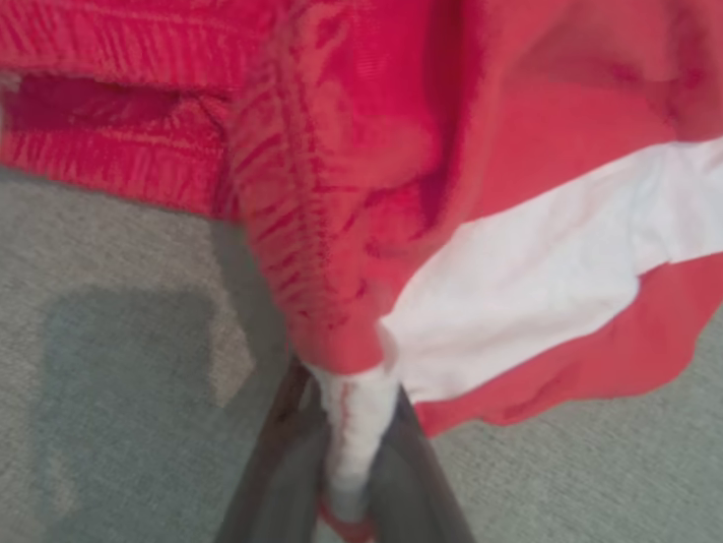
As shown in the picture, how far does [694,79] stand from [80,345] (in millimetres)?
168

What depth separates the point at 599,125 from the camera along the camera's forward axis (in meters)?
0.130

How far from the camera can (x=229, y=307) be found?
0.125m

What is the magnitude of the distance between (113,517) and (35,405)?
0.102ft

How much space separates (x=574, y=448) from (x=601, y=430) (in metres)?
0.011

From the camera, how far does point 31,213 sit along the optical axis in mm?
117

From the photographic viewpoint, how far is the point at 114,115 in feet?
0.390

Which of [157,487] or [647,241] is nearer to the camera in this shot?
[157,487]

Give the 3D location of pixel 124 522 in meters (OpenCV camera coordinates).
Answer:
(-0.054, 0.057, 0.113)

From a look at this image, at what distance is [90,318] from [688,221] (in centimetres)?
16.4

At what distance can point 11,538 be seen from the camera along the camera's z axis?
4.23 inches

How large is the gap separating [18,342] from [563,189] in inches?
5.24

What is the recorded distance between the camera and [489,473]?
0.135 metres

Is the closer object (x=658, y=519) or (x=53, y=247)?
(x=53, y=247)

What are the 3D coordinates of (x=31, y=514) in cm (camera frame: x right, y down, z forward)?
(-7.4, 5.4, 10.9)

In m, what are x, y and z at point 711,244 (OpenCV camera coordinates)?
(0.105, -0.008, 0.152)

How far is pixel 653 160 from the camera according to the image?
0.139m

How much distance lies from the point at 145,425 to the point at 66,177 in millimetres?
61

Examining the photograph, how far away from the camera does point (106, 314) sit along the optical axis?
11.8 centimetres

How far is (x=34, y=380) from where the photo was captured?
0.113 metres

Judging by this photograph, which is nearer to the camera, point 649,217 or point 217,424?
point 217,424
